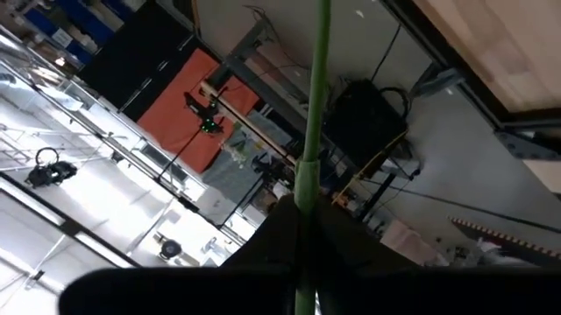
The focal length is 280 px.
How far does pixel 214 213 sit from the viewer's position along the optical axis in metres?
3.719

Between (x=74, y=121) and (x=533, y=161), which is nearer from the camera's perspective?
(x=533, y=161)

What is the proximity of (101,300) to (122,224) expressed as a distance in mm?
4012

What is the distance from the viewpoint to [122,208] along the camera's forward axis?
3656mm

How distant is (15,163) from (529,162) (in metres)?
4.433

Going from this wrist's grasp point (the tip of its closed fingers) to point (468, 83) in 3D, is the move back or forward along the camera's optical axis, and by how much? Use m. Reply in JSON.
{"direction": "forward", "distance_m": 0.259}

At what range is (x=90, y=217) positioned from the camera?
323.4 centimetres

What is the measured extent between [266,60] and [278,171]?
111.8 cm

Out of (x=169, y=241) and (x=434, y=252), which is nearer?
(x=169, y=241)

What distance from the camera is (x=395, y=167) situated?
2859 millimetres

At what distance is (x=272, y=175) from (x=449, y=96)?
1775 millimetres

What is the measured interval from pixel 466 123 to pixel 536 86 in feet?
5.616

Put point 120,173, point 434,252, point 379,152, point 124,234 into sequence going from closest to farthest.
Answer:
1. point 379,152
2. point 124,234
3. point 120,173
4. point 434,252

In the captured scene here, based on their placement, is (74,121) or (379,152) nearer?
(379,152)

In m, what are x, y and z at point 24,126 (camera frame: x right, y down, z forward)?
(-3.485, -0.457, 3.803)

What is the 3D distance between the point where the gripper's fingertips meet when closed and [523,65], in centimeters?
35.7

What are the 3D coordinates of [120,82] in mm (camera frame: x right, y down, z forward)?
(-2225, -1067, 3873)

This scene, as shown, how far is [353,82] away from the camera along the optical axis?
232.4 centimetres

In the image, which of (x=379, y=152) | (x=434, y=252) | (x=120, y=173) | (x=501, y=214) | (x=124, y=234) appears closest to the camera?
(x=379, y=152)

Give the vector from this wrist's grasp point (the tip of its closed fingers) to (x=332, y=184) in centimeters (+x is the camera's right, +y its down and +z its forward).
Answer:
(51.6, 23.3, 286.6)

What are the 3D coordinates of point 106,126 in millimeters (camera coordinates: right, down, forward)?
(-2749, -528, 4404)

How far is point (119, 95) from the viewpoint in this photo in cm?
387.4

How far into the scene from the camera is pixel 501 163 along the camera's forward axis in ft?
6.153

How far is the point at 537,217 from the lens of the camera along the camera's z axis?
2084 mm

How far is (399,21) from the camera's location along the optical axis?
0.367 meters

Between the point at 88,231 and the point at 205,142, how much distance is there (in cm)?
185.9

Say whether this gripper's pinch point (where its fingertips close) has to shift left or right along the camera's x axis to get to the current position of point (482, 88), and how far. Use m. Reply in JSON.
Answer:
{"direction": "right", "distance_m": 0.255}
